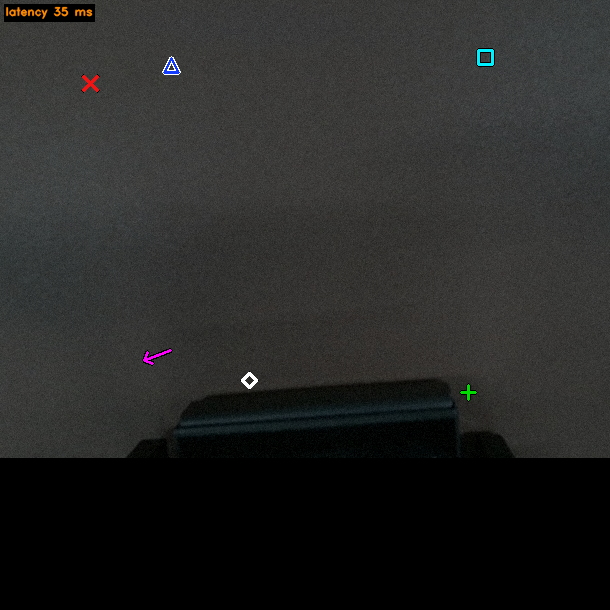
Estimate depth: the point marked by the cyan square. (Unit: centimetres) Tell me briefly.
Maybe 12.6 centimetres.
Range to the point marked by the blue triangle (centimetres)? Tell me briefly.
Depth: 13.7 centimetres.
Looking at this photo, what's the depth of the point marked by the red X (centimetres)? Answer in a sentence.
I'd estimate 14.1 centimetres.
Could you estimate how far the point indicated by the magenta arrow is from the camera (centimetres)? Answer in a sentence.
It's roughly 14.7 centimetres from the lens.
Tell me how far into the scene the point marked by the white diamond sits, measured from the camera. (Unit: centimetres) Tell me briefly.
Roughly 14.3 centimetres.
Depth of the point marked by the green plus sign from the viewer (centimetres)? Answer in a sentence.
I'd say 13.4 centimetres.
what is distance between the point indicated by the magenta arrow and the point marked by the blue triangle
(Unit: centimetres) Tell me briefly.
Straight line: 7.9 centimetres.
